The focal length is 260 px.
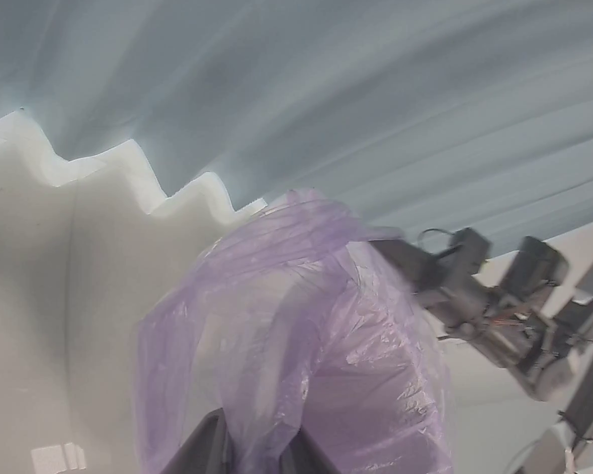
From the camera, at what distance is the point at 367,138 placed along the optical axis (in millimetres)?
487

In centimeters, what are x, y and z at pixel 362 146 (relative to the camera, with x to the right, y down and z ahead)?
(12.8, -17.4, 49.8)

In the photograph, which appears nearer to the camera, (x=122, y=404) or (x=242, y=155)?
(x=122, y=404)

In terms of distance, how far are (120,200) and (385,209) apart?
703 mm

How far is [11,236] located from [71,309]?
14.0 centimetres

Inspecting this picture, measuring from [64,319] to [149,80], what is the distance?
35.6cm

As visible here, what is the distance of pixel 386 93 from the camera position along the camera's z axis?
438 millimetres

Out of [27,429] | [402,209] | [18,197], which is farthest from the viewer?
[402,209]

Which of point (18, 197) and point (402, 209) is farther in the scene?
point (402, 209)

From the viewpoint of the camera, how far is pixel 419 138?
54.5 centimetres

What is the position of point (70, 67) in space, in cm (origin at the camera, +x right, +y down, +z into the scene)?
(-26.2, -22.8, 22.0)

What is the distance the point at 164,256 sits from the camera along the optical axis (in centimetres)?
44.9

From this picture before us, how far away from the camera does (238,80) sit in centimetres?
34.2

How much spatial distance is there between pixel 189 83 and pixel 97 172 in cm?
23.0

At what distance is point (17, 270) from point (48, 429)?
220 mm

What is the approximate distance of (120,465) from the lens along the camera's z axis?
0.22m

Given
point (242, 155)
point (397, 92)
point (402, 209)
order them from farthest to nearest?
point (402, 209), point (242, 155), point (397, 92)

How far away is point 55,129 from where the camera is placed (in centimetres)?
26.6

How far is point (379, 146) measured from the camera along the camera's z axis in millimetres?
562

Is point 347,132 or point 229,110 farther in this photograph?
point 347,132

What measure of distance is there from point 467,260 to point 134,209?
0.51 m

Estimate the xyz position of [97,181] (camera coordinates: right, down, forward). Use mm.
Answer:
(-345, -112, 379)

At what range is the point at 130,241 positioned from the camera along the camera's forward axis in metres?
0.40
